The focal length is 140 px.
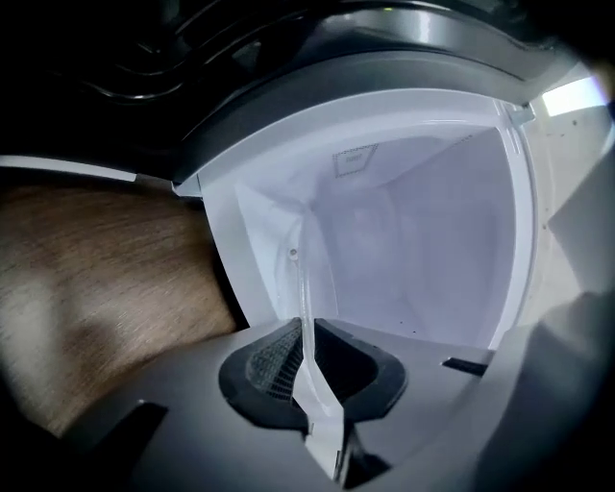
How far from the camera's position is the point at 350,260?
1.130ft

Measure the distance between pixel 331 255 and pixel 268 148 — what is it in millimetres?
304

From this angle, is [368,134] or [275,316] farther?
[275,316]

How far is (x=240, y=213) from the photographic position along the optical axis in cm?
8.2

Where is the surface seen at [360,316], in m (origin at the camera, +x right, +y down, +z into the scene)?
(0.132, 0.167, 0.326)

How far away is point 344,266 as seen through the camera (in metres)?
0.350

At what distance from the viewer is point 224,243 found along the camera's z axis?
9.0cm

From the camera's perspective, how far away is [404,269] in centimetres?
30.1

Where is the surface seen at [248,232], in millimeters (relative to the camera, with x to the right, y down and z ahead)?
(-36, -10, 85)

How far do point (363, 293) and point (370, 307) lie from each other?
40 millimetres

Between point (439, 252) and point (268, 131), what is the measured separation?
0.923 ft

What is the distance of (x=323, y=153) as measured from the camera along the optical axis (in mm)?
76

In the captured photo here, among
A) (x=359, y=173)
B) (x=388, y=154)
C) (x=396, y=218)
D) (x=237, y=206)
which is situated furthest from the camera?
(x=396, y=218)

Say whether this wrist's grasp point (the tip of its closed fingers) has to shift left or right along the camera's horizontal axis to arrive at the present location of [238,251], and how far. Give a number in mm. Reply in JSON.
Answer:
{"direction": "left", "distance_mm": 52}

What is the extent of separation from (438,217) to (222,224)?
0.275 meters

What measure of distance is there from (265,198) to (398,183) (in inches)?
10.19

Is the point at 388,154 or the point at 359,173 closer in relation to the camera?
the point at 388,154

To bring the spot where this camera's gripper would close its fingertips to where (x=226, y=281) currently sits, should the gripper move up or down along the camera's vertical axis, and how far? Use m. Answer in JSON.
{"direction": "up", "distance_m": 0.025}

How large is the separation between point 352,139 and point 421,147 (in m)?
0.106

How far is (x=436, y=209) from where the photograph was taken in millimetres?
176

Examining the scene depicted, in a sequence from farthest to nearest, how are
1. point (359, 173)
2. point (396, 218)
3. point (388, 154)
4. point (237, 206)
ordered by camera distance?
point (396, 218)
point (359, 173)
point (388, 154)
point (237, 206)

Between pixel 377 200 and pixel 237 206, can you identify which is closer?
pixel 237 206

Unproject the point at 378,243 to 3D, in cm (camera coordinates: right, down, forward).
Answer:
(16.4, -1.2, 31.5)

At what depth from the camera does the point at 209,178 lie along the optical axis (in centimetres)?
7.9

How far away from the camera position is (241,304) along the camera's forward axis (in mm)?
99

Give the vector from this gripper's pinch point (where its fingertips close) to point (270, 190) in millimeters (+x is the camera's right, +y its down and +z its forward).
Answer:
(-38, -101, 3)

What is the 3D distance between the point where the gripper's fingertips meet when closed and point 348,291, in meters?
0.269
